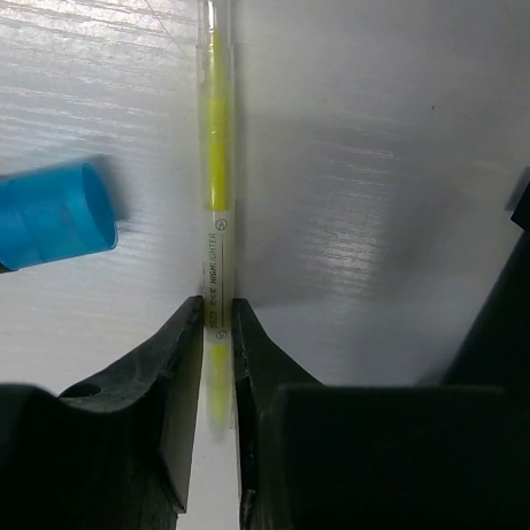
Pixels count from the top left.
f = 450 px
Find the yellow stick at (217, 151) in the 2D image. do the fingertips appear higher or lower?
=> lower
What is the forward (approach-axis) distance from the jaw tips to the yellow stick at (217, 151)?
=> 22 mm
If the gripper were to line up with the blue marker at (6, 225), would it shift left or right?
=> left
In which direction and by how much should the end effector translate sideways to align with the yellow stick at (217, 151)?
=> 1 mm to the right
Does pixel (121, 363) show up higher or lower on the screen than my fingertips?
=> lower
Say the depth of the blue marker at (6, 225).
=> 123 mm
